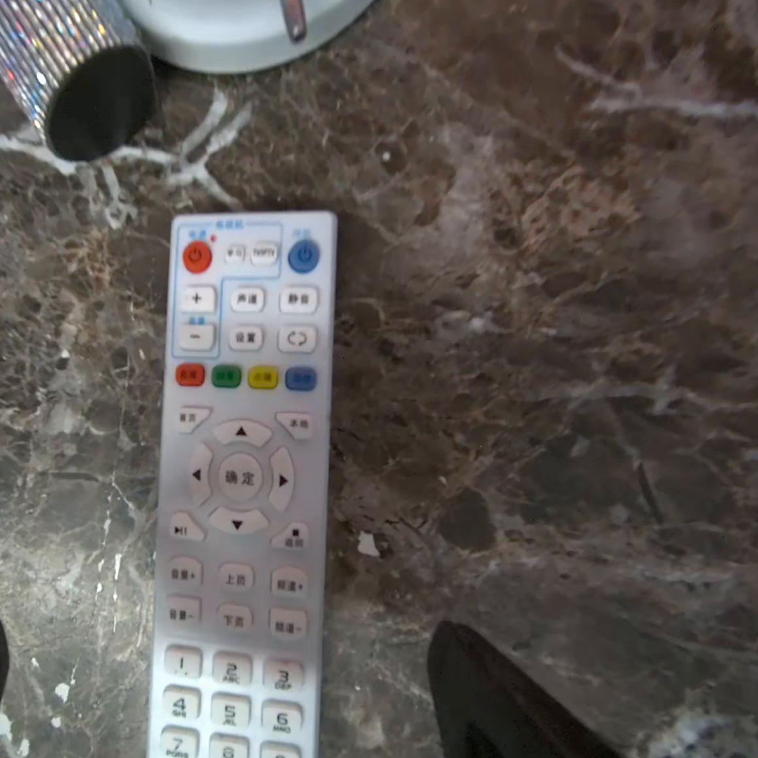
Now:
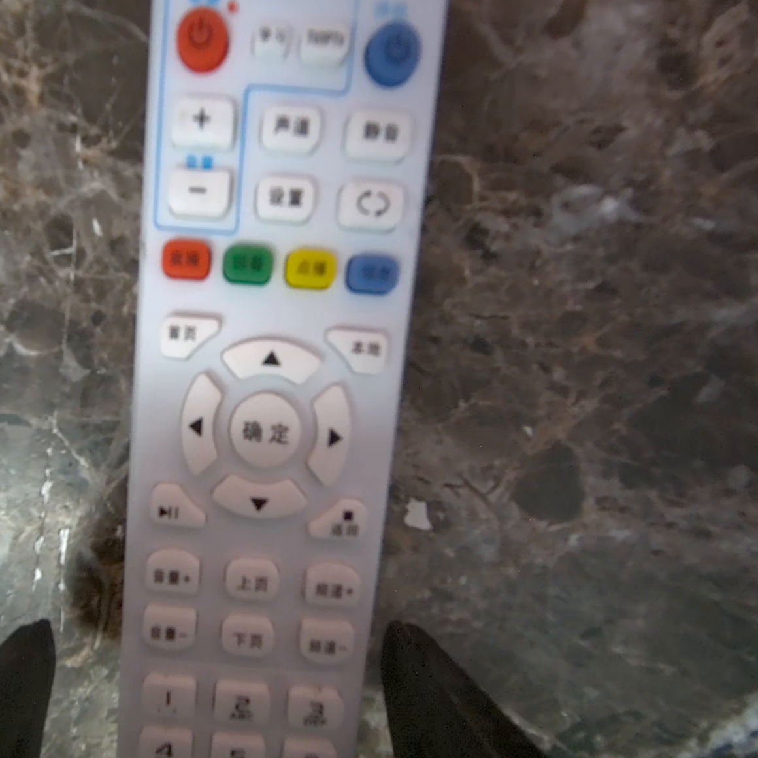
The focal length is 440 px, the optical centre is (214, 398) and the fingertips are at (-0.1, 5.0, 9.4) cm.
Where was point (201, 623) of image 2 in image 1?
[203, 608]
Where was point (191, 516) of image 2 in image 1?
[195, 533]
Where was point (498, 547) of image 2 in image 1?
[433, 571]
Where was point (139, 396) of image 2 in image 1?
[163, 456]
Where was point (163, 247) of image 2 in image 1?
[176, 369]
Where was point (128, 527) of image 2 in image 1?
[156, 541]
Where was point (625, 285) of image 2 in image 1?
[498, 374]
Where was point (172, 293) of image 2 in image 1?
[182, 395]
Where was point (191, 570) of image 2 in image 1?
[195, 570]
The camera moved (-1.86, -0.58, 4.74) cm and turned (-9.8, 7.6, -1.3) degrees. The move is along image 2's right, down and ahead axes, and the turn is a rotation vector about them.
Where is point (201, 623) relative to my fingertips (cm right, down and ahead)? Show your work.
Same point in image 1: (203, 608)
Lens distortion: small
Corrected for the turn = (203, 608) rotated by (9.8, -7.6, 1.3) degrees = (143, 523)
Shift in y = 523 − 623 = -100 px
Pixels from centre = 523 − 398 = 125 px
Depth = (focal length × move down − pixels from centre × move ahead) ÷ shift = (440 × (-0.58) − 125 × 4.74) ÷ (-100) = (-255.2 − 592.5) ÷ (-100) = -847.7 ÷ (-100) = 8.5 cm
Right of the camera ≈ -0.3 cm
Down from the camera ≈ 4.0 cm
From the fingertips = (right, down, depth) − fingertips = (-0.3, 4.0, 8.5) − (-0.1, 5.0, 9.4) = (-0.2, -1.0, -0.9) cm
Would the fingertips close on that exact spot? maybe
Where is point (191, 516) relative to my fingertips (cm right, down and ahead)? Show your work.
Same point in image 1: (195, 533)
Lens distortion: small, but non-square pixels can throw off triangulation
Depth ≈ 8.0 cm
Right of the camera = (x − centre x) × depth ÷ focal length = (191 − 214) × 8.0 ÷ 440 = -0.4 cm
Down from the camera = (y − centre y) × depth ÷ focal length = (516 − 398) × 8.0 ÷ 440 = 2.1 cm
From the fingertips = (right, down, depth) − fingertips = (-0.4, 2.1, 8.0) − (-0.1, 5.0, 9.4) = (-0.3, -2.9, -1.4) cm
Would the fingertips close on that exact spot? no
